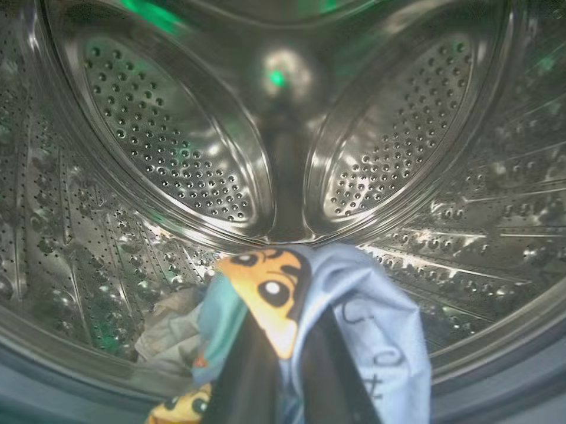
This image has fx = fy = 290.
How far does the spot at pixel (311, 208) lie from the point of view of this shot? No need to be exact. Answer: 0.39 m
Quick one: the spot at pixel (24, 336) nearer the lens than the spot at pixel (367, 66)? Answer: Yes
Which object, the spot at pixel (321, 19) or the spot at pixel (362, 112), has more distance to the camera? Answer: The spot at pixel (362, 112)
Depth reading at the spot at pixel (50, 380)? No need to be exact. Answer: 0.15 m
Please tell me the depth of the spot at pixel (377, 74) as seen from the camera. No need to be exact. Answer: 0.32 m
How far apart are the spot at pixel (311, 208) and the spot at pixel (50, 380) in real space, point to point? No need to be exact. Answer: 0.31 m
Let me check the distance from the spot at pixel (367, 66) to the spot at pixel (321, 19). No need to be exact. Answer: 0.07 m
What's the distance between the spot at pixel (24, 336) and the spot at pixel (362, 112)? No need to be exact. Answer: 0.35 m
